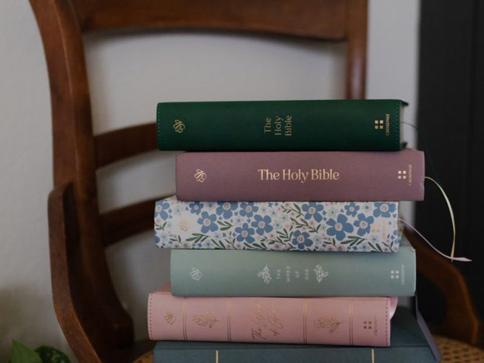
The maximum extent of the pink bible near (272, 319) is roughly 0.21 metres.
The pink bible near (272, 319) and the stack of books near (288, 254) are 0.06 metres apart.
